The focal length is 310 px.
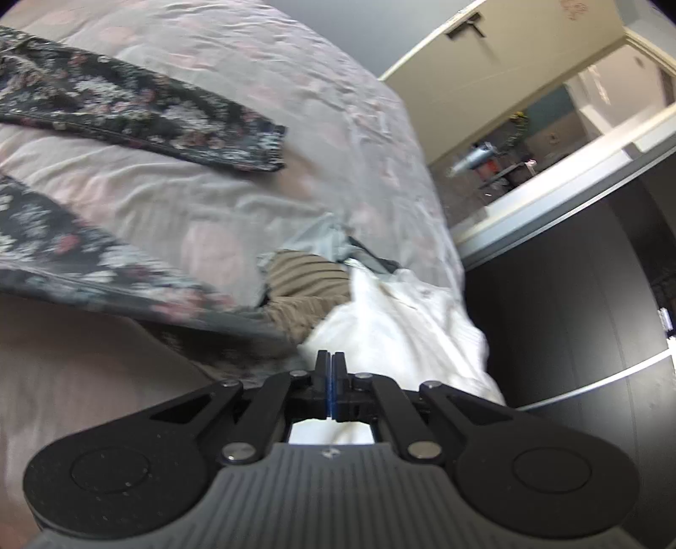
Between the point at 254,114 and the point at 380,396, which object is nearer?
the point at 380,396

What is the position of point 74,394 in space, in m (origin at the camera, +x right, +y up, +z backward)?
(-0.192, -0.081, -0.164)

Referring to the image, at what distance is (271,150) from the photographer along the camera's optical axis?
0.390 meters

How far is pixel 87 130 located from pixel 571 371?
1588mm

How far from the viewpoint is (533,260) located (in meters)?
1.360

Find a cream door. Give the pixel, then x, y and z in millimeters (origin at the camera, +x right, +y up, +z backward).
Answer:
(485, 63), at (895, 1308, -1381)

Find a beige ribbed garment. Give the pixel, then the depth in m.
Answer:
(304, 287), 0.299 m

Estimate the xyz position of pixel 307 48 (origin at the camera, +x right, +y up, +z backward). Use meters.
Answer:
(-0.078, 0.672, -0.719)

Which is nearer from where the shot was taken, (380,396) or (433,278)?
(380,396)

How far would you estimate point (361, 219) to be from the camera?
49.3 centimetres

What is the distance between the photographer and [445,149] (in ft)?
6.580

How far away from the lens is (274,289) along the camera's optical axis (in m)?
0.305

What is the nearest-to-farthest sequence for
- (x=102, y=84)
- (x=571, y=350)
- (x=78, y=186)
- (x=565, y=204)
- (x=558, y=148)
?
(x=78, y=186)
(x=102, y=84)
(x=571, y=350)
(x=565, y=204)
(x=558, y=148)

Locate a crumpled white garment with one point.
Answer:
(402,320)

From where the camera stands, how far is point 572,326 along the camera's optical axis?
109.4 cm

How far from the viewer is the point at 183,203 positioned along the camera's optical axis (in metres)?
0.296

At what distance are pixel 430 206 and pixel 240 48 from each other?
56.2 centimetres

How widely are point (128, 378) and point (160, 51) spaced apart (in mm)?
485

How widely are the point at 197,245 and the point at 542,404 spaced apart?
55.51 inches

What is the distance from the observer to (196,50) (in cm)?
40.3
